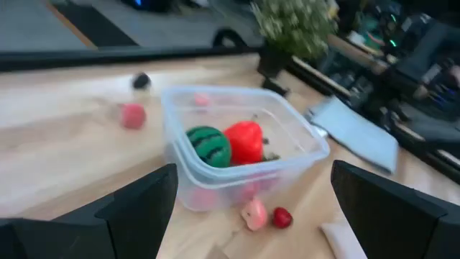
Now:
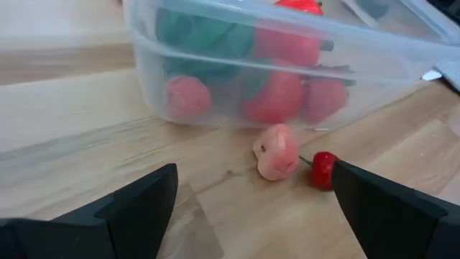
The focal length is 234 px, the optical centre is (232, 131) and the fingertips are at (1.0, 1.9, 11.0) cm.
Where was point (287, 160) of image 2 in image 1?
[262, 218]
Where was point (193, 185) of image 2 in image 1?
[219, 245]
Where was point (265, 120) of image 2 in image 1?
[245, 197]
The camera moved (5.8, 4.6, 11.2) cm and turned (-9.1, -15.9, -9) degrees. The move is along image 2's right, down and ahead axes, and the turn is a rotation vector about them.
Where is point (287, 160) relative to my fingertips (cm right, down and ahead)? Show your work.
Match in image 1: (262, 218)
Lens distortion: small
Corrected for the turn = (262, 218) rotated by (9.1, 15.9, 9) degrees = (317, 191)
Parallax in y = 191 − 160 = 31 px
Pixels from centre = 191 − 131 = 60 px
Depth = (focal length × move down − pixels from centre × move ahead) ÷ parallax = (234 × 4.6 − 60 × 11.2) ÷ 31 = (1076.4 − 672) ÷ 31 = 404.4 ÷ 31 = 13.0 cm
Right of the camera = (x − centre x) × depth ÷ focal length = (287 − 232) × 13.0 ÷ 234 = 3.1 cm
Down from the camera = (y − centre y) × depth ÷ focal length = (160 − 131) × 13.0 ÷ 234 = 1.6 cm
Offset = (right, down, depth) − fingertips = (3.1, 1.6, 13.0) − (1.0, 1.9, 11.0) = (2.1, -0.3, 2.0) cm
Between the fingers? no
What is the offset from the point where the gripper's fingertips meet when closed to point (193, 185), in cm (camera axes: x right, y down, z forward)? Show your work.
Match in image 1: (219, 245)
Lens distortion: small
Corrected for the turn = (219, 245) rotated by (9.1, 15.9, 9) degrees = (269, 205)
Parallax in x = 269 − 193 = 76 px
Pixels from centre = 269 − 232 = 37 px
Depth = (focal length × move right − pixels from centre × move ahead) ÷ parallax = (234 × 5.8 − 37 × 11.2) ÷ 76 = (1357.2 − 414.4) ÷ 76 = 942.8 ÷ 76 = 12.4 cm
Right of the camera = (x − centre x) × depth ÷ focal length = (193 − 232) × 12.4 ÷ 234 = -2.1 cm
Down from the camera = (y − centre y) × depth ÷ focal length = (185 − 131) × 12.4 ÷ 234 = 2.9 cm
Offset = (right, down, depth) − fingertips = (-2.1, 2.9, 12.4) − (1.0, 1.9, 11.0) = (-3.1, 1.0, 1.4) cm
Between the fingers? maybe
